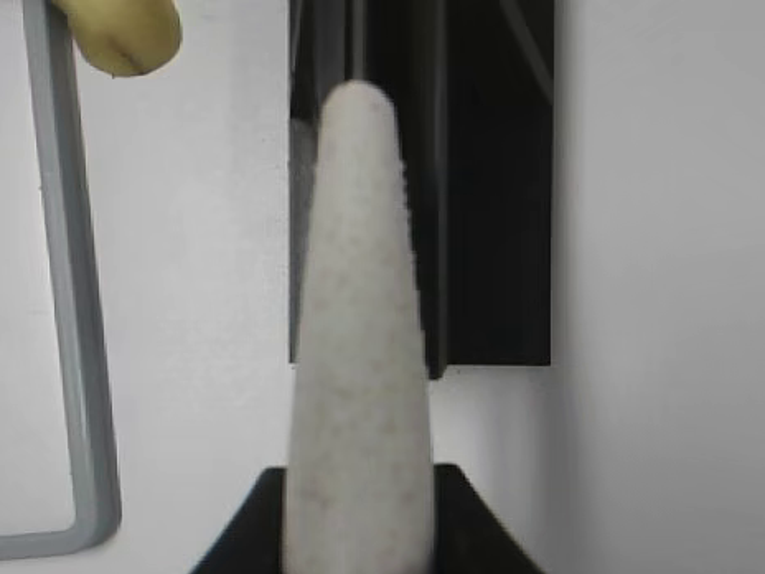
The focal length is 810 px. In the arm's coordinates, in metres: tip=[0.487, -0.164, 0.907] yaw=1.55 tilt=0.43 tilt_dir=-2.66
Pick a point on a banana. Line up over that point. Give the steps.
Banana: pixel (127, 37)
Going straight down, the gripper lands at: (362, 535)
Offset right in the image ~ -0.097 m
Offset up in the image ~ 0.120 m
Image right, in the arm's axes = (cos(yaw), sin(yaw)) = (cos(1.55), sin(1.55)) = (0.021, 1.000)
Image up, in the arm's axes = (-sin(yaw), cos(yaw)) = (-1.000, 0.021)
Move = offset right * image right + offset up * image up = -0.097 * (0.021, 1.000) + 0.120 * (-1.000, 0.021) = (-0.122, -0.094) m
Goal = tip + move = (0.487, -0.164) + (-0.122, -0.094) = (0.365, -0.258) m
Distance to move = sqrt((-0.122)**2 + (-0.094)**2) = 0.154 m
Already lined up (within 0.02 m)? 0.154 >= 0.02, so no
